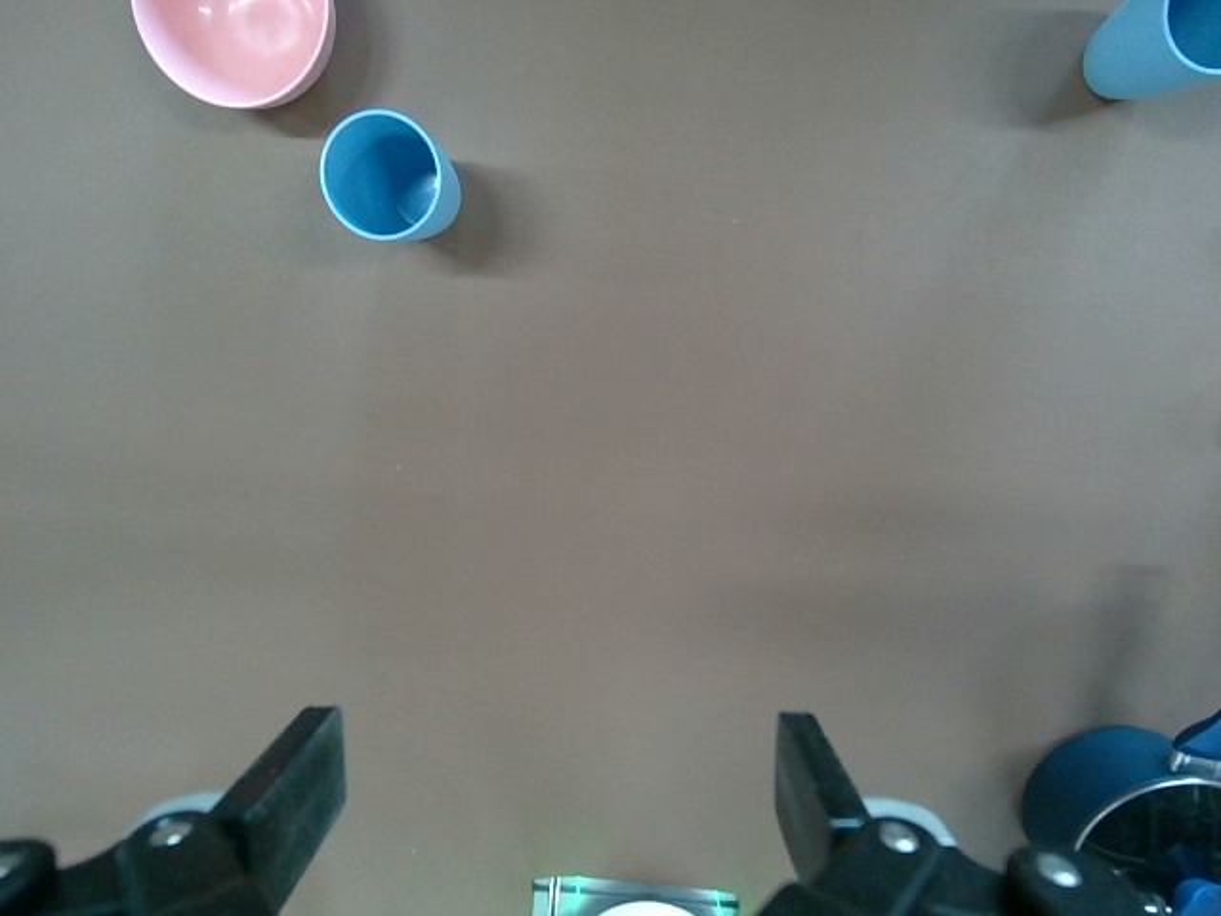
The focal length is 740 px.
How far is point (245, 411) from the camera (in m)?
0.614
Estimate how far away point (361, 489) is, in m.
0.625
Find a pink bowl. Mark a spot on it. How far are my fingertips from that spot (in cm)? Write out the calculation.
Where the fingertips would meet: at (566, 729), depth ≈ 16.4 cm
Pink bowl: at (235, 52), depth ≈ 54.0 cm
Forward = object depth − fingertip depth = 54.0 − 16.4 = 37.6 cm
Right of the fingertips ≈ -27.0 cm
Down from the fingertips ≈ -36.1 cm
Distance = √(forward² + right² + down²) = √(37.6² + (-27.0)² + (-36.1)²) = 58.7 cm
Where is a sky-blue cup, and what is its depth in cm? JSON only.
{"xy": [392, 189], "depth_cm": 55.8}
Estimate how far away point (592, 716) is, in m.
0.665
